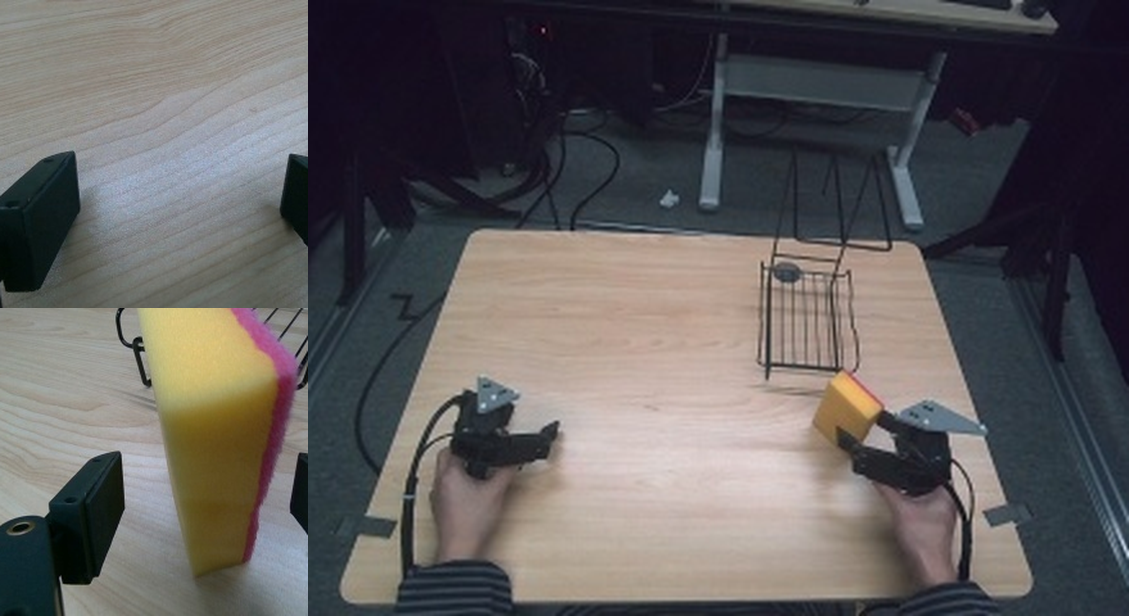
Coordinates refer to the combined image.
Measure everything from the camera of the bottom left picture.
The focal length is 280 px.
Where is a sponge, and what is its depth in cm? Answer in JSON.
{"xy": [216, 429], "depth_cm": 6.0}
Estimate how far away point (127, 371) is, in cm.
25.4
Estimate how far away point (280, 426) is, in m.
0.065
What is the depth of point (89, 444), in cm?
20.2
